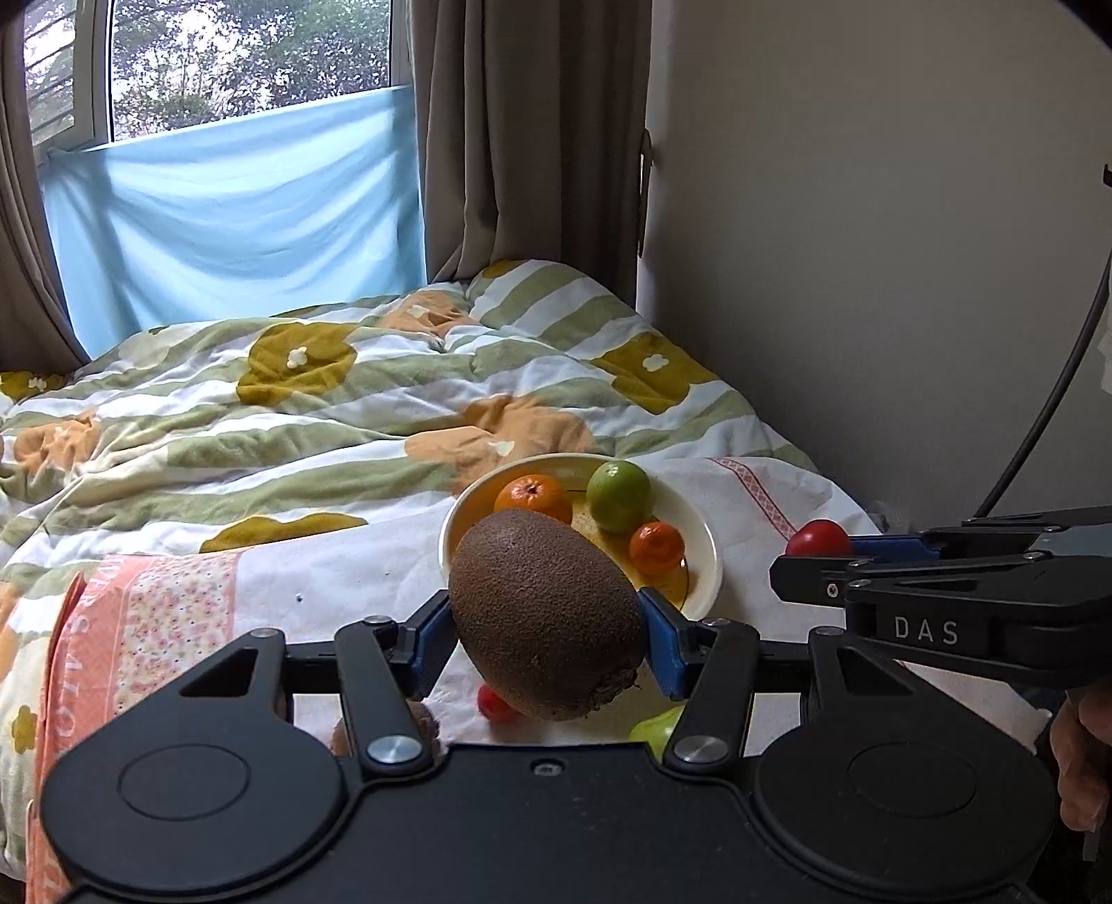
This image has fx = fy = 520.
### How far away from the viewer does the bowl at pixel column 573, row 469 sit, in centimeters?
43.7 centimeters

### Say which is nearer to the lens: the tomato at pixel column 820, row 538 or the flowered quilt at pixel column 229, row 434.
The tomato

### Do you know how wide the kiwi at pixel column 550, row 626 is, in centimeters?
4.5 centimeters

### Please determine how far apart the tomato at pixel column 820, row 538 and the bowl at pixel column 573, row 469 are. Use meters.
0.267 meters

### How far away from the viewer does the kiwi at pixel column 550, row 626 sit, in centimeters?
12.1 centimeters

